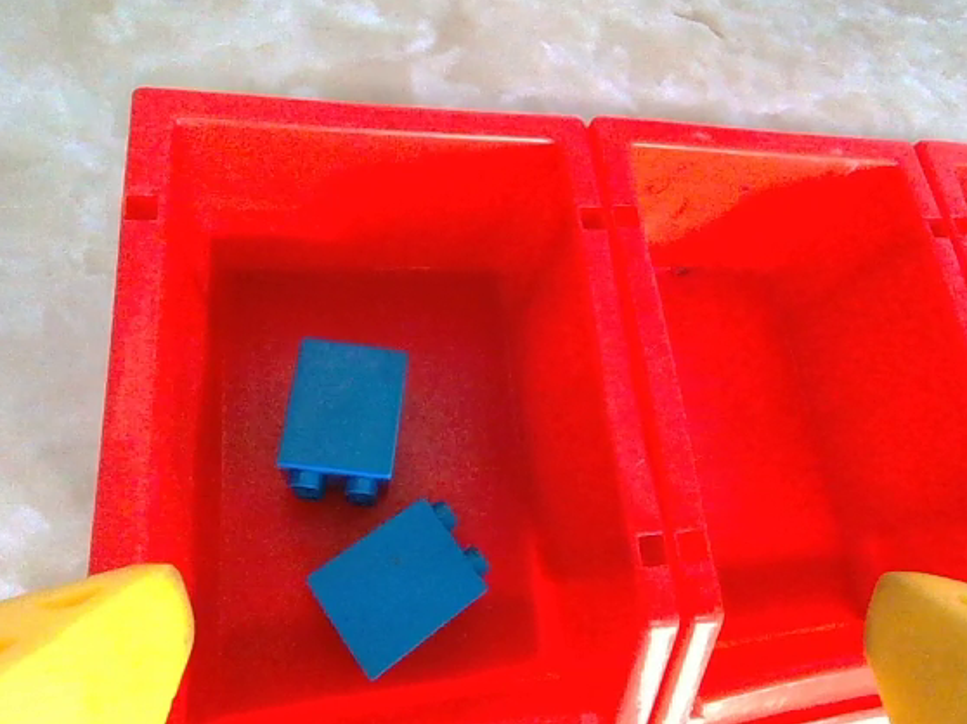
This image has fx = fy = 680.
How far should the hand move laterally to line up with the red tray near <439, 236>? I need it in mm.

Left by 30 mm.

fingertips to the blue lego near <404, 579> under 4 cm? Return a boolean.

False

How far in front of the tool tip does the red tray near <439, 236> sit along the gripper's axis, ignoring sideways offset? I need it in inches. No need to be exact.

6 in.

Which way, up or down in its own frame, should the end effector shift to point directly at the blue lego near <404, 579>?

Down.

